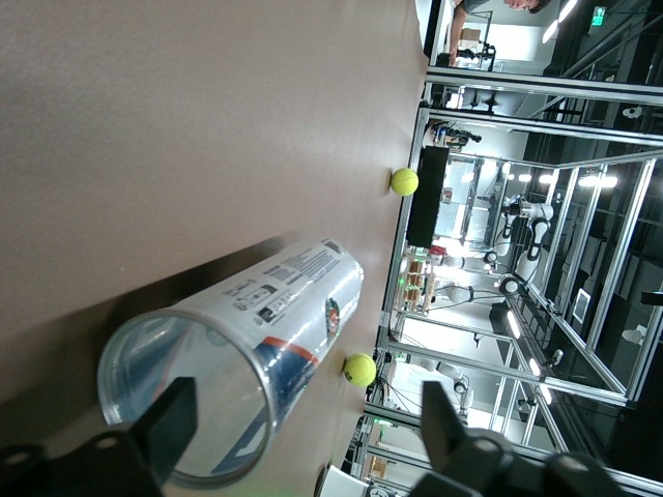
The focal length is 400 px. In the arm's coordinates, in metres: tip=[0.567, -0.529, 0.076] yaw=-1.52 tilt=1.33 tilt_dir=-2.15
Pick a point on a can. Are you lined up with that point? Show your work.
Can: at (252, 337)
Where the gripper would land if lowered vertically: (286, 398)
Gap right in the image ≈ 0.006 m, ignoring height (the point only appears left of the landing spot because of the viewpoint)
Gap up in the image ≈ 0.027 m
Image right, in the arm's axes = (cos(yaw), sin(yaw)) = (cos(-1.52), sin(-1.52)) = (0.051, -0.999)
Image up, in the arm's axes = (-sin(yaw), cos(yaw)) = (0.999, 0.051)
Move = gap right × image right + gap up × image up = 0.006 × (0.051, -0.999) + 0.027 × (0.999, 0.051) = (0.027, -0.005) m
Target = tip + move = (0.567, -0.529) + (0.027, -0.005) = (0.594, -0.534) m
Length of the move = √(0.027² + (-0.005)²) = 0.027 m
Lined up (within 0.02 m)? 0.027 ≥ 0.02, so no
